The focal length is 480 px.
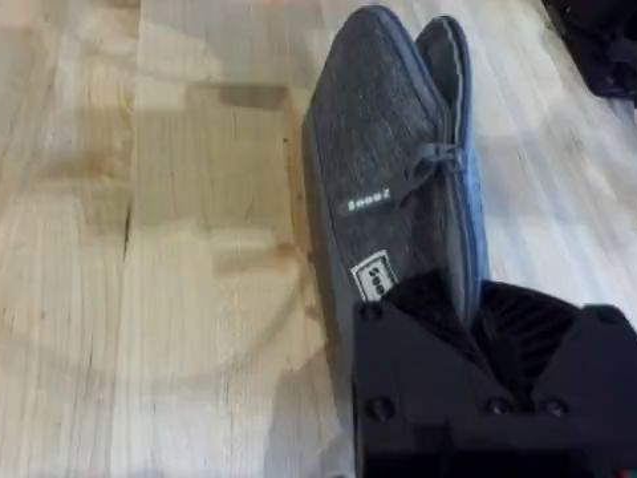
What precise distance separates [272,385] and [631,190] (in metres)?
0.303

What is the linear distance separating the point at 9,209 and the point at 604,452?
0.900 feet

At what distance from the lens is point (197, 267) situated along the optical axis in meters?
0.260

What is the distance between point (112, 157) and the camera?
0.280 metres

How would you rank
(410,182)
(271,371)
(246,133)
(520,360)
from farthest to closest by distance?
(246,133)
(271,371)
(410,182)
(520,360)

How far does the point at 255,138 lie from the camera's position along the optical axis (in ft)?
1.002

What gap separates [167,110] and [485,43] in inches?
10.38

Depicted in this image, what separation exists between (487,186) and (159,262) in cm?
21.6

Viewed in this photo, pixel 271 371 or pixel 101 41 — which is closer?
pixel 271 371

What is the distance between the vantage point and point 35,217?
0.839 ft

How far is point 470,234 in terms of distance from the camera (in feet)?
0.578

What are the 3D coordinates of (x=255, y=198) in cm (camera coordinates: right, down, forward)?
(-3.7, -2.4, 28.6)

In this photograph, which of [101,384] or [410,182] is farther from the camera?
[101,384]

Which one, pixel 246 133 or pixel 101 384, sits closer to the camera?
pixel 101 384

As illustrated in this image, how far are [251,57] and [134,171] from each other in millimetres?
119

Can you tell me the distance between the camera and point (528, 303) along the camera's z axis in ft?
0.540

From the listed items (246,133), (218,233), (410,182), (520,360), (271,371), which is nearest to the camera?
(520,360)

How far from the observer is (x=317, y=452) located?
0.230m

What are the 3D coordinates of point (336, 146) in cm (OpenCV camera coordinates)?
(0.9, -4.5, 23.4)

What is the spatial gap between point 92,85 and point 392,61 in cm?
19.1

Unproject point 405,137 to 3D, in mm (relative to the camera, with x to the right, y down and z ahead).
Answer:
(37, -42, 201)

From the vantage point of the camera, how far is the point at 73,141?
11.02 inches

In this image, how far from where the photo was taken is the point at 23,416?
0.215 meters
